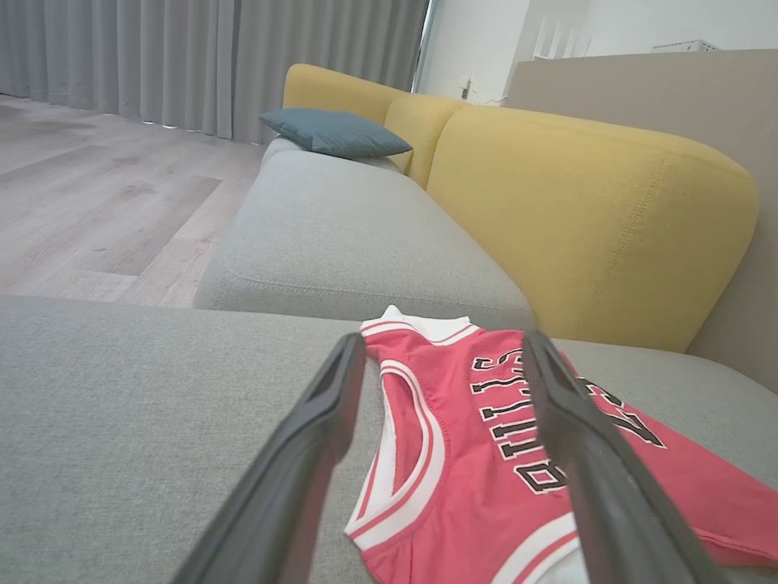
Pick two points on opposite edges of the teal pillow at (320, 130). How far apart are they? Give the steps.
True size: about 62.6 cm
Endpoints: (263, 121), (409, 145)
Apparent size = sqrt((409 - 263)^2 + (145 - 121)^2) = 148 px
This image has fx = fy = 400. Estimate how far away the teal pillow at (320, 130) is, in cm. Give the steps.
Distance from the camera = focal length * true size / apparent size = 400 * 62.6 / 148 = 169.2 cm
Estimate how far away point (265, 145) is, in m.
3.295
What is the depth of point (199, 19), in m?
2.761
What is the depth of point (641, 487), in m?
0.062
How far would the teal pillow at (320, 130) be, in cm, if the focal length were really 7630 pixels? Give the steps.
Distance from the camera = focal length * true size / apparent size = 7630 * 62.6 / 148 = 3227.3 cm
